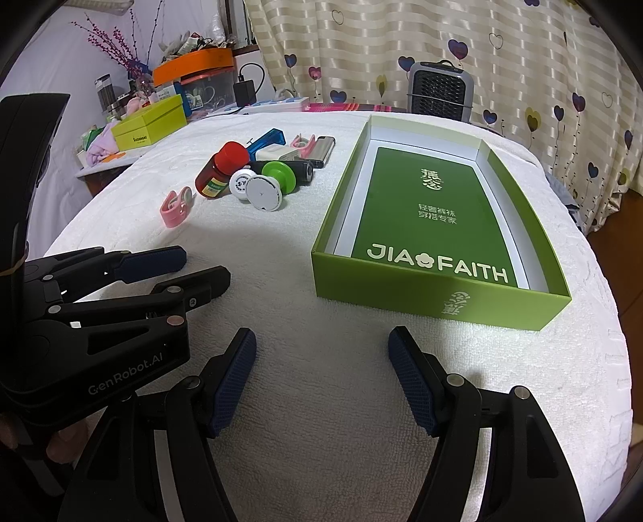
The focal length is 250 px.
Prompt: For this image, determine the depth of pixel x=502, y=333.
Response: 111 mm

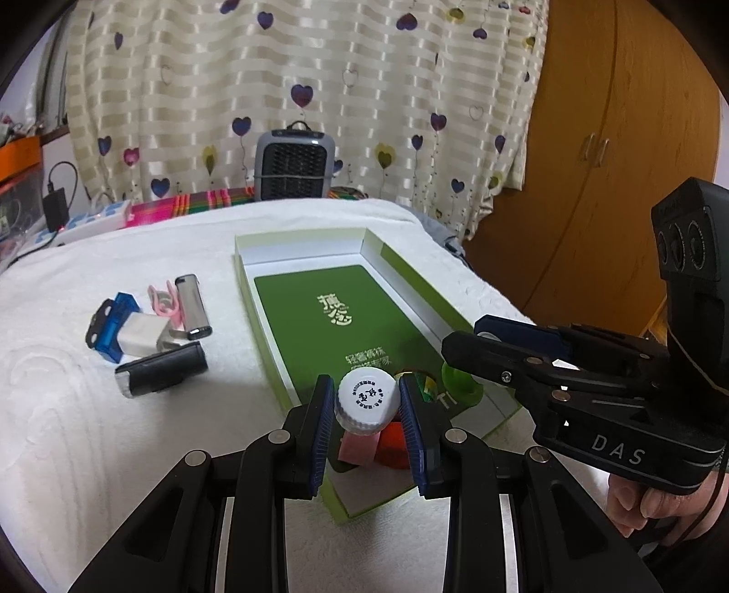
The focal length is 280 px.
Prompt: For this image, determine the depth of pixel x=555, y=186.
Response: 683 mm

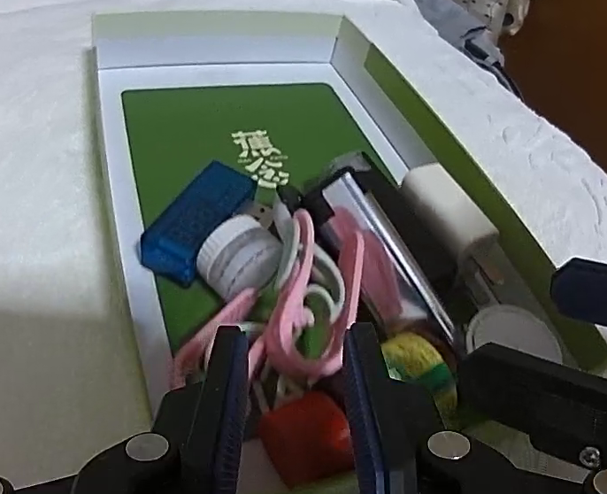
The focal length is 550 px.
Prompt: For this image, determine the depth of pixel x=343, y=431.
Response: 139 mm

